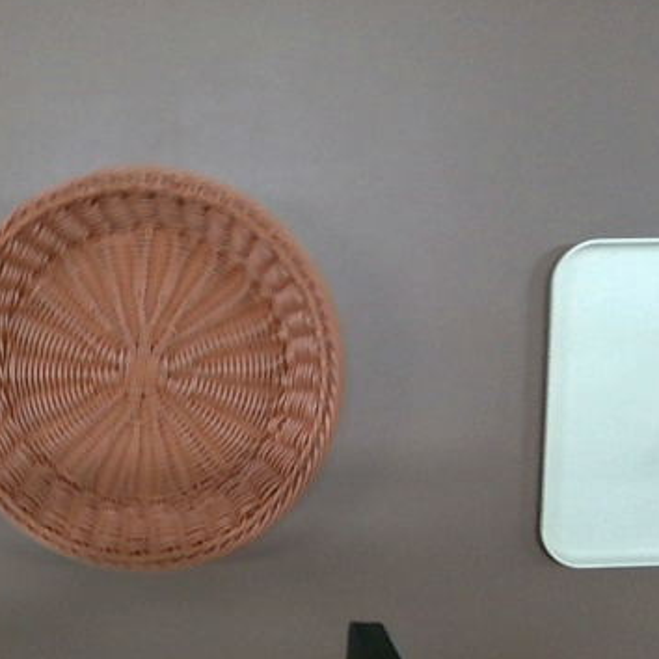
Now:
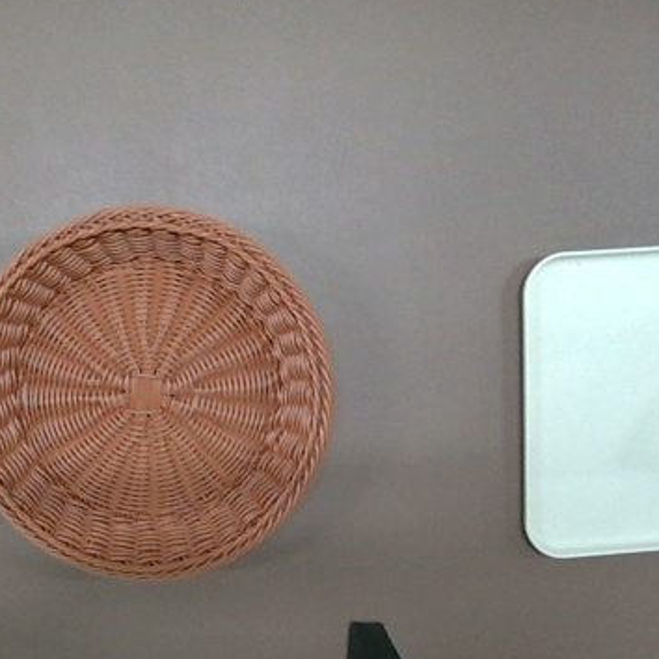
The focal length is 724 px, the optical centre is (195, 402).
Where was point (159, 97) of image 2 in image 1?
[169, 54]
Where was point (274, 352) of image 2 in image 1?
[281, 333]
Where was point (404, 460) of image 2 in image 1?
[415, 456]
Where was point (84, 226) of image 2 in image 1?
[82, 185]
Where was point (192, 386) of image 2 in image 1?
[191, 365]
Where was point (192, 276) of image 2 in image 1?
[197, 246]
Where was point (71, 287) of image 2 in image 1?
[66, 252]
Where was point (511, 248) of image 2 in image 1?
[540, 233]
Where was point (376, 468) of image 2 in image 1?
[385, 462]
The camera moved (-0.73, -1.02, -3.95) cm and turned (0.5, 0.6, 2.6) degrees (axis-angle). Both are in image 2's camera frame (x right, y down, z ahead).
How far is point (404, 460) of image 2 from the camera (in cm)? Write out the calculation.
In image 1: (415, 456)
Lens distortion: small
With the camera's turn undone = (415, 456) rotated by (-0.5, -0.6, -2.6) degrees = (409, 452)
Disparity in y = 452 - 460 = -8 px, too small to triangulate
Depth by eye: about 62.9 cm
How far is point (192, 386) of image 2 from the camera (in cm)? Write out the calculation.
In image 1: (191, 365)
Lens distortion: small
With the camera's turn undone = (191, 365) rotated by (-0.5, -0.6, -2.6) degrees = (182, 372)
Disparity in y = 372 - 386 = -14 px
Pixels from centre = 372 - 402 = -30 px
Depth = (focal length * move down - pixels from centre * move ahead) / disparity = (724 * (-1.02) - (-30) * (-3.95)) / (-14) = (-738.48 - 118.5) / (-14) = -856.98 / (-14) = 61.2 cm
